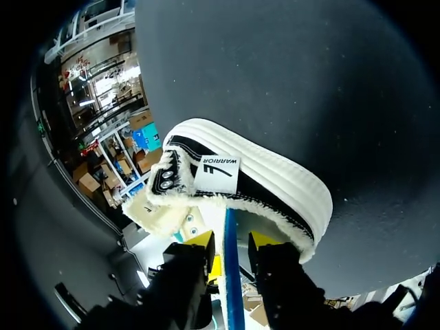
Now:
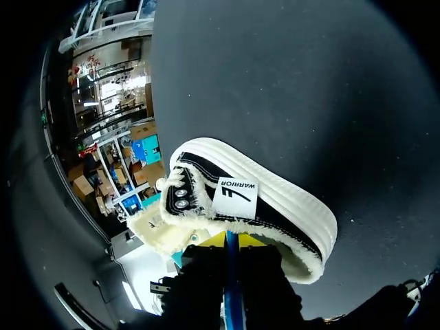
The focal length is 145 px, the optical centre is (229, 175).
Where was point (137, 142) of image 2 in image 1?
[137, 131]
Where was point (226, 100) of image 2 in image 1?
[207, 80]
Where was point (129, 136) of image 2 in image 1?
[129, 127]
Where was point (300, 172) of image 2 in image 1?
[287, 146]
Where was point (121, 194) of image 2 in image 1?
[127, 184]
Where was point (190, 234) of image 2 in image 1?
[186, 214]
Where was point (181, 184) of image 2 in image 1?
[168, 166]
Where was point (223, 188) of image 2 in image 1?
[205, 166]
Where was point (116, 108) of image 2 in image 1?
[113, 101]
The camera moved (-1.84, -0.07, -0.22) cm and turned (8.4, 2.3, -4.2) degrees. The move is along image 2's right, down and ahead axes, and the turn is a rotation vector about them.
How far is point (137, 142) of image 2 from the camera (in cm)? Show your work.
Match in image 1: (137, 131)
Lens distortion: too large to triangulate
Estimated depth: about 123.3 cm
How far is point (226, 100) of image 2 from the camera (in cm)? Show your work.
Match in image 1: (207, 80)
Lens distortion: too large to triangulate
Estimated depth: about 14.4 cm
